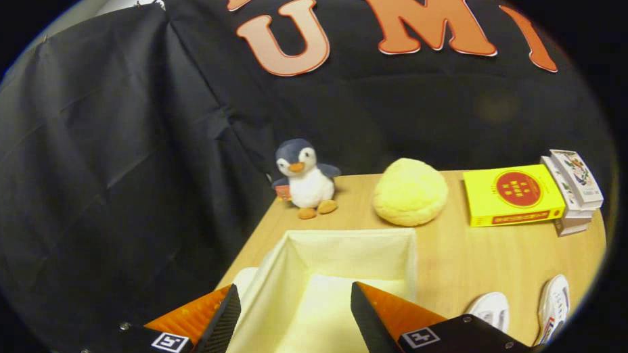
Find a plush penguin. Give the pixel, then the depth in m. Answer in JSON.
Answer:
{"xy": [304, 179], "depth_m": 0.550}

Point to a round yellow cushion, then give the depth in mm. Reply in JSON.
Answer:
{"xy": [410, 192], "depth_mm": 406}

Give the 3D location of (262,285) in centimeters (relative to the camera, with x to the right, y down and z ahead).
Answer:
(-6.8, 16.9, 26.0)

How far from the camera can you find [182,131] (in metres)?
0.765

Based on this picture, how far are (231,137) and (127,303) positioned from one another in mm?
924

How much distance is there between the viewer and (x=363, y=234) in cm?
29.0

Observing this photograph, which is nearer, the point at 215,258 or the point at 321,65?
the point at 321,65

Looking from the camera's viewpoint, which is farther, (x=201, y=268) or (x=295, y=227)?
(x=201, y=268)

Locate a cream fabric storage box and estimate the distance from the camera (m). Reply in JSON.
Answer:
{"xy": [285, 264], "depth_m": 0.321}

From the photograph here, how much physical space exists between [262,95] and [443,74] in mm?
628

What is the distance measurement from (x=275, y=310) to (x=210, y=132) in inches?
32.09

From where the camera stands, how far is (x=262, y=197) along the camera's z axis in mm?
1062

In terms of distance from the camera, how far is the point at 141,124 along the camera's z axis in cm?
63.2

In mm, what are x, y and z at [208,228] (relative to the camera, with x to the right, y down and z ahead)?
(-456, 256, 862)

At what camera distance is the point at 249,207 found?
103.6 cm

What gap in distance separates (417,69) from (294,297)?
686mm

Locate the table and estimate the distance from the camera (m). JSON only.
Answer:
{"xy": [461, 256], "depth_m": 0.342}

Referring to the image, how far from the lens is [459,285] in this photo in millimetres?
290

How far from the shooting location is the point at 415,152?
26.42 inches

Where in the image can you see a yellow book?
[512,195]

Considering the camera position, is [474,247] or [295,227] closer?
[474,247]

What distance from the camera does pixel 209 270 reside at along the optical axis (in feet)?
2.725
